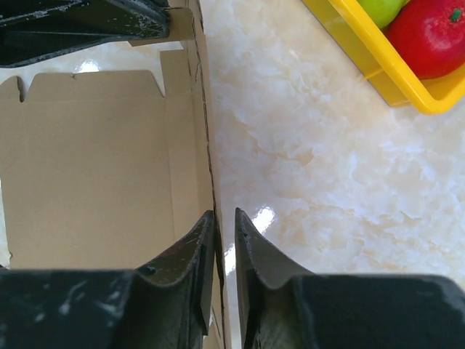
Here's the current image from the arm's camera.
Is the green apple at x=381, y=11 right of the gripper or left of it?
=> I'm going with right.
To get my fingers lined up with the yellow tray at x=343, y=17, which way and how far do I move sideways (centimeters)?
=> Should be 9.9 centimeters right.
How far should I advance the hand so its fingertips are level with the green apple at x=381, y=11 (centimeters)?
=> Approx. 18.3 centimeters.
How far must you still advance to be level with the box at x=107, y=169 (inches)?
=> Approx. 4.2 inches.
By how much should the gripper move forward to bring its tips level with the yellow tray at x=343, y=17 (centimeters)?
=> Approx. 17.8 centimeters.
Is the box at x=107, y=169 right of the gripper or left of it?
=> Confirmed: left.
